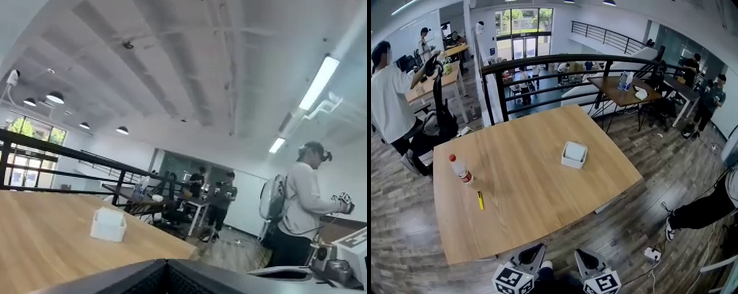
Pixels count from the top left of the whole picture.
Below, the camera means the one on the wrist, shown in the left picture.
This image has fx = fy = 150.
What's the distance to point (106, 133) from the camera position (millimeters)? 5818
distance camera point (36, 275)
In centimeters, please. 15.8
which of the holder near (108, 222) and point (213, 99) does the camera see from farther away point (213, 99)
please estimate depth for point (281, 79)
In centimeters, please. 279.4
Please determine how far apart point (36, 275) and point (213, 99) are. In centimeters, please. 473.9
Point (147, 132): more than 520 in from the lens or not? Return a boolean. False
